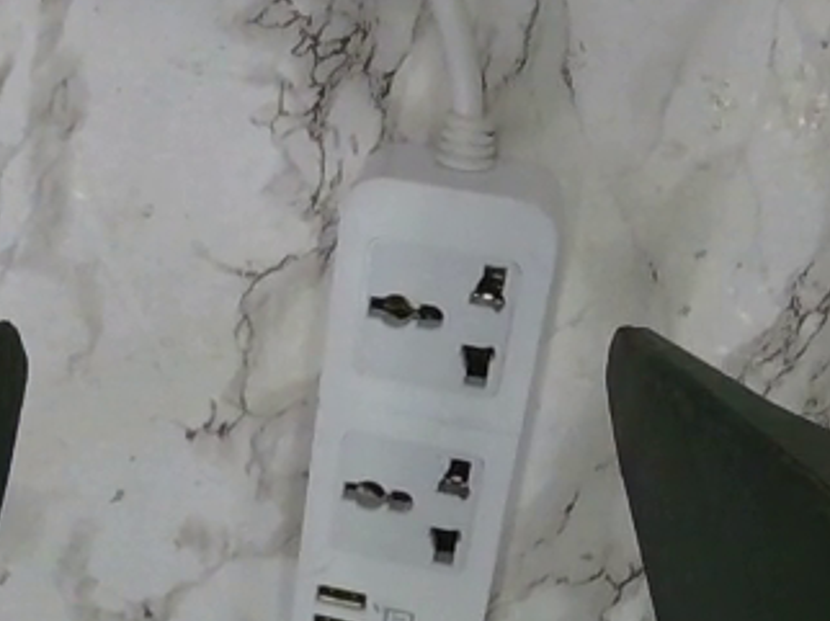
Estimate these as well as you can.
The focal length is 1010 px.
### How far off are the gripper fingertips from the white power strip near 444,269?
approximately 3 inches

